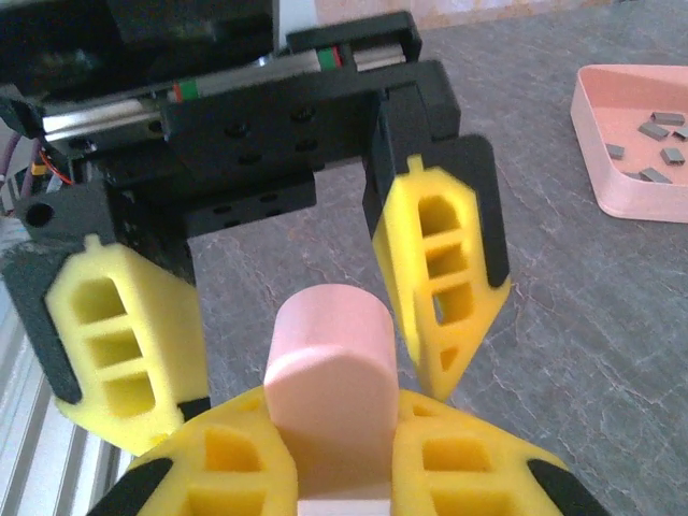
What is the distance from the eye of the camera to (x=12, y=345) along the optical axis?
0.29m

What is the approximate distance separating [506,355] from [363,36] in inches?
8.79

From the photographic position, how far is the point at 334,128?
0.12 m

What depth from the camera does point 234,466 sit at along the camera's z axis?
6.7 centimetres

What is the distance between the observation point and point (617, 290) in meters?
0.29

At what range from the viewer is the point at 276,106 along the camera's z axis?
0.10 meters

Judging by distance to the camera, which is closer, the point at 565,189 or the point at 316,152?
the point at 316,152

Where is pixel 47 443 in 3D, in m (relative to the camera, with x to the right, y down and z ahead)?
(-0.179, 0.113, 0.249)

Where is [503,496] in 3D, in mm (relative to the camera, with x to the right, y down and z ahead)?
(20, 32, 55)

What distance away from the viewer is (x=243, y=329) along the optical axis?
29.3cm

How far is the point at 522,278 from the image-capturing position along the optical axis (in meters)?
0.31

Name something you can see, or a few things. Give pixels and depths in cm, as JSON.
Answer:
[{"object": "staples", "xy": [658, 133], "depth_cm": 39.7}, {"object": "salmon-pink tray", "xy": [625, 188], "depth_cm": 31.4}, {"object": "stapler", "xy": [325, 361], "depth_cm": 6.3}]

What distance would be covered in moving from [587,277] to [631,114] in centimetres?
23.4

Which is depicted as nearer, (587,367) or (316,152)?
(316,152)

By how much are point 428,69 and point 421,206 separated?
0.04 m

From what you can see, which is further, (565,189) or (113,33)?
(565,189)

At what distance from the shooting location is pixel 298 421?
2.73 inches

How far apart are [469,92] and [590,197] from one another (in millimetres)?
194
